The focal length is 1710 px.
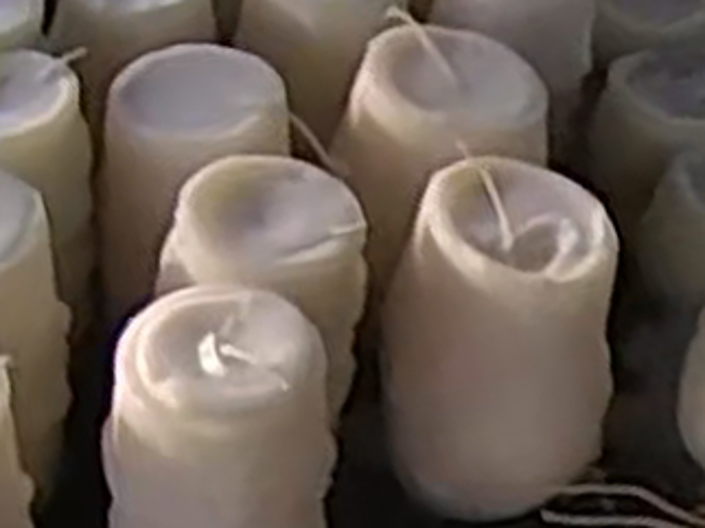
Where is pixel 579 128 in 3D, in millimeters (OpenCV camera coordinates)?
(89, -54, 678)

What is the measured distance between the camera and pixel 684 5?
700 mm

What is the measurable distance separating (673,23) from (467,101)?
0.152m

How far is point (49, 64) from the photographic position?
57.4cm

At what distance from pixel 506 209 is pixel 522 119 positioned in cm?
5.0

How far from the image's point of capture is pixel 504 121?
22.64 inches

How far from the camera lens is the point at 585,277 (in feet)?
1.714

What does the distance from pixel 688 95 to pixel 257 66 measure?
0.567 feet

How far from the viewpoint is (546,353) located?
0.531 m

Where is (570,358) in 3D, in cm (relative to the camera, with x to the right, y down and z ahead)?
(6.7, 2.9, 53.4)

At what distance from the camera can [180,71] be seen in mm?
591

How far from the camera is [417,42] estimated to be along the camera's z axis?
1.962 feet

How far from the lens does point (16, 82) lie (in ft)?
1.859

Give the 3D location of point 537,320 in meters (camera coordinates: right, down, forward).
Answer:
(0.056, 0.017, 0.524)

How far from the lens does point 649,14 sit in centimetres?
69.9
